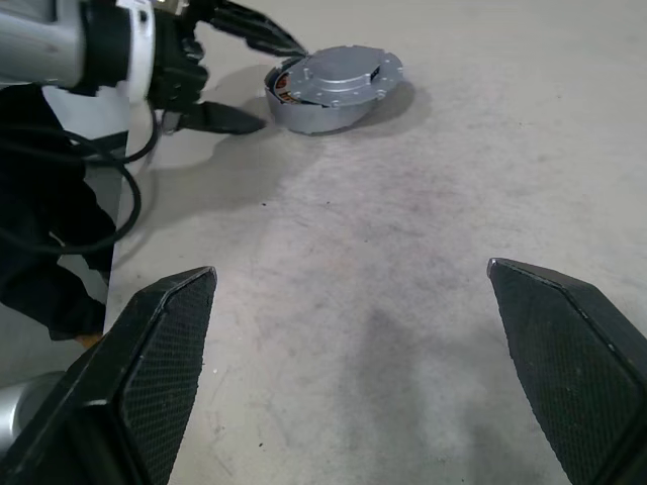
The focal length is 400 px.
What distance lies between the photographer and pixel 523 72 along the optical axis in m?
0.332

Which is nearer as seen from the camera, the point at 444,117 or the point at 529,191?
the point at 529,191

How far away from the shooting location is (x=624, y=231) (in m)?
0.216

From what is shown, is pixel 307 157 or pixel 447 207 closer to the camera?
pixel 447 207

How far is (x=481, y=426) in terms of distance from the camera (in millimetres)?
167

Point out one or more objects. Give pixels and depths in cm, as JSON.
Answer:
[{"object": "grey lid", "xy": [342, 74], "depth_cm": 29.3}]

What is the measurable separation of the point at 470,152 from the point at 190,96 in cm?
19.0

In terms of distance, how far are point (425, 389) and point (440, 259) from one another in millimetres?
74

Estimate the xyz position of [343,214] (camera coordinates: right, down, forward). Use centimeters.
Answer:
(1.7, -1.7, 25.4)

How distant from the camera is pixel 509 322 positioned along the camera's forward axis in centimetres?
9.3

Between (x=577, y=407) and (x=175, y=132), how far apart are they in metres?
0.342

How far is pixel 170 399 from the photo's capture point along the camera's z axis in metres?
0.072

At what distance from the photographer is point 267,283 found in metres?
0.229

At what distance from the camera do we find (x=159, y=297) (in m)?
0.075

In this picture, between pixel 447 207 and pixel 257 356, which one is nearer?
pixel 257 356

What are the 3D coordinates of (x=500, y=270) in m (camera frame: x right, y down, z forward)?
(0.045, 0.007, 0.097)

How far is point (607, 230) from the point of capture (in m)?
0.219

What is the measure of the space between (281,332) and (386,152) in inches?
6.05
